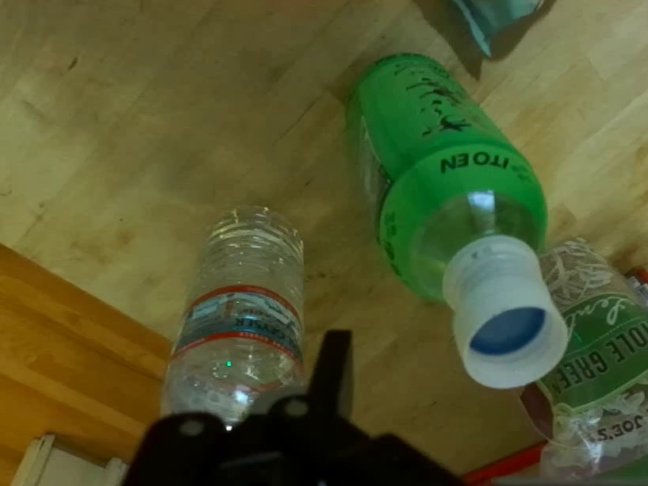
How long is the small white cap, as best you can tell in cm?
about 4.6 cm
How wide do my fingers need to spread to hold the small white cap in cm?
about 3.1 cm
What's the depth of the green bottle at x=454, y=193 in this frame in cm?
about 19.4 cm
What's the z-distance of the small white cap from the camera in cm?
about 17.9 cm
